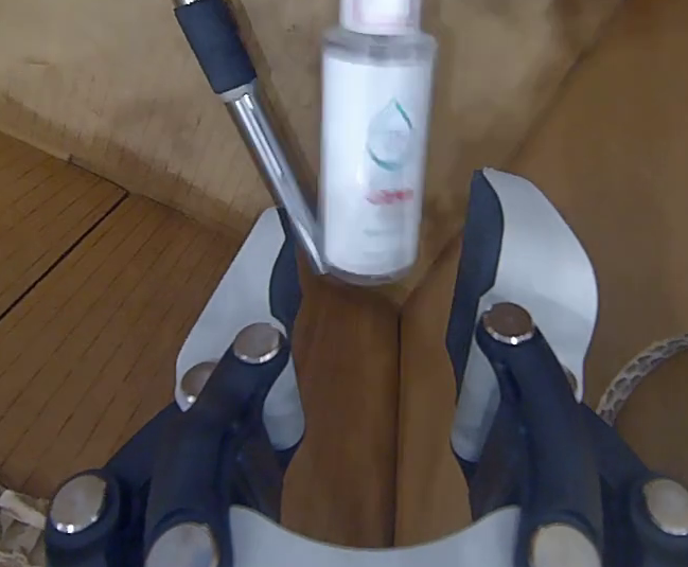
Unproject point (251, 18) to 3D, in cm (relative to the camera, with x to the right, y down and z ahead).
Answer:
(-3.7, -10.1, 19.0)

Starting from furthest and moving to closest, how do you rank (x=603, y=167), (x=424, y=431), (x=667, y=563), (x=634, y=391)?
(x=424, y=431), (x=603, y=167), (x=634, y=391), (x=667, y=563)

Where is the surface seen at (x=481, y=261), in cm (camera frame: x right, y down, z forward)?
(2.7, -0.3, 10.0)

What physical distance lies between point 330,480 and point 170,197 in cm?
14.0

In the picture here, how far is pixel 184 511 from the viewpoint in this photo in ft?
0.24

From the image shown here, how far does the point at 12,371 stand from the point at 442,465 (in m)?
0.14

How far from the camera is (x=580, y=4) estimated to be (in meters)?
0.17

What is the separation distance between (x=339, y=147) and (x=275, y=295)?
95mm

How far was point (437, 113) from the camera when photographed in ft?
0.68

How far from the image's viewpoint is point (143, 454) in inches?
3.33

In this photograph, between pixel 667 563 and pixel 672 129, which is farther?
pixel 672 129

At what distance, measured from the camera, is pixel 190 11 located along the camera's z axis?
0.17 m

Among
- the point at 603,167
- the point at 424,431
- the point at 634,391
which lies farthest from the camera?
the point at 424,431

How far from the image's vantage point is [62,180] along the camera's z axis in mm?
234

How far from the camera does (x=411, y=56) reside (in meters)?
0.16

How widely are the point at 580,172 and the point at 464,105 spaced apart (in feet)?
0.20

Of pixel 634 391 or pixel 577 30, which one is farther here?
pixel 577 30

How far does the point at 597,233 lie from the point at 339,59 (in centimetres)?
10.1

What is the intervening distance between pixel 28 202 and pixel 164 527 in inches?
7.63

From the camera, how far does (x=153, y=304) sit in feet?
0.71

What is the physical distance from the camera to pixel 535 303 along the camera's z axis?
0.297ft

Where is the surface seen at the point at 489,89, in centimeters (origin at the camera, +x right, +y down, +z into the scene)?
(5.9, -7.7, 19.8)

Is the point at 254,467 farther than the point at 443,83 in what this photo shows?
No
